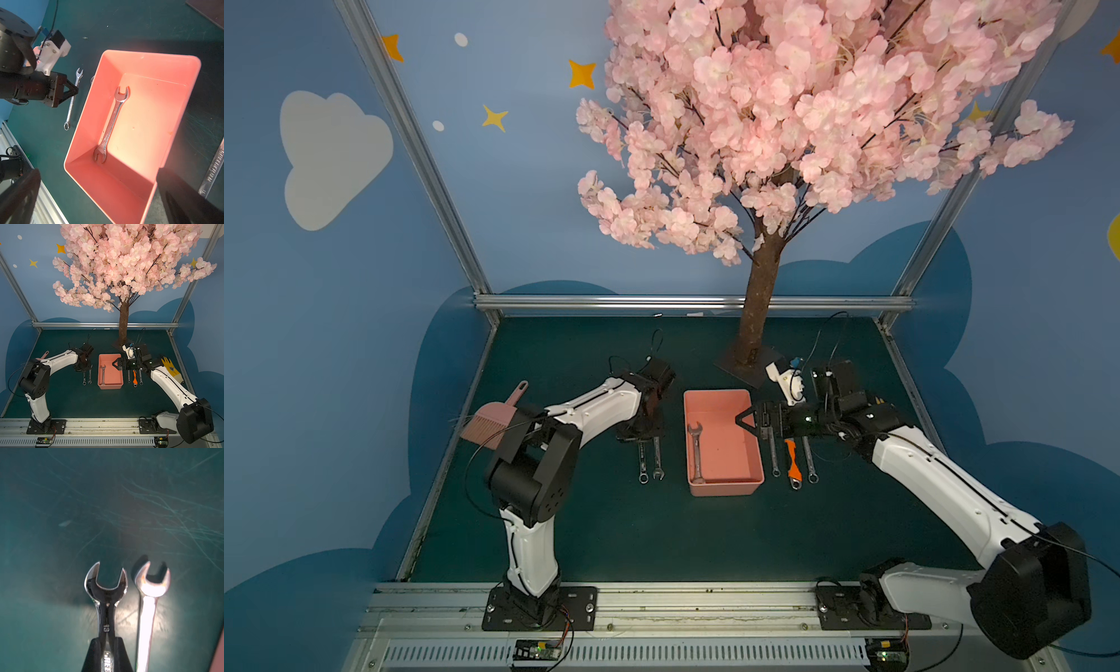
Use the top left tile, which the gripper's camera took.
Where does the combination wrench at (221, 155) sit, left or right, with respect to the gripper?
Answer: Easy: right.
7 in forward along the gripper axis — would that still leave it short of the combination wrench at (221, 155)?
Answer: no
